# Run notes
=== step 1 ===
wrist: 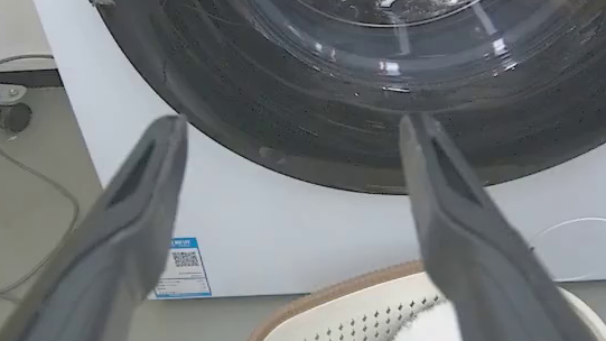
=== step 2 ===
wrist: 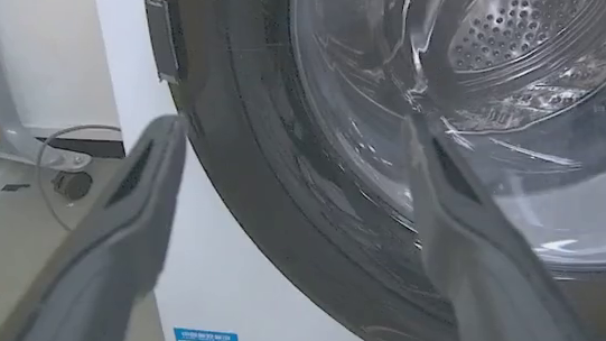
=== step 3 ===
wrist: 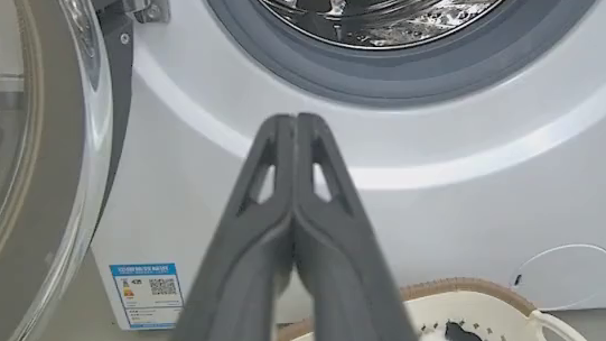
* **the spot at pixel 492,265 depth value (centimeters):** 58.6
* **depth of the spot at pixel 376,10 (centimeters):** 77.0
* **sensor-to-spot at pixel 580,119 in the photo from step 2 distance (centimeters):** 42.4
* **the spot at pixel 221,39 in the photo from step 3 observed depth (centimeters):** 43.2
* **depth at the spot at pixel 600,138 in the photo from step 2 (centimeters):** 42.2
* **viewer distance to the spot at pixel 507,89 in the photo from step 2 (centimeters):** 42.8
